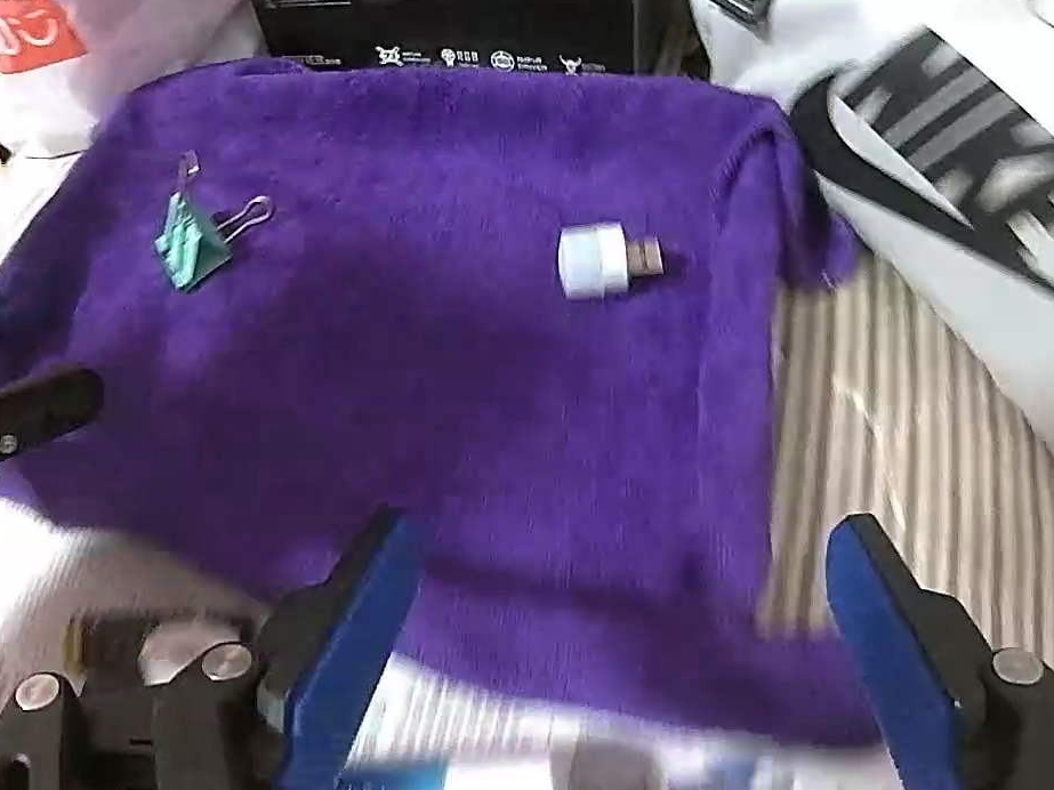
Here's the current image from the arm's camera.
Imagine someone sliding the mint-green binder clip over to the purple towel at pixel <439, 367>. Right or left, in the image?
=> Right.
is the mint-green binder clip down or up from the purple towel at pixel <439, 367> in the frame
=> Up.
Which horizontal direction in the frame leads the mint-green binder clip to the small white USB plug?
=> Right.
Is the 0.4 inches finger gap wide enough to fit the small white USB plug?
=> No.
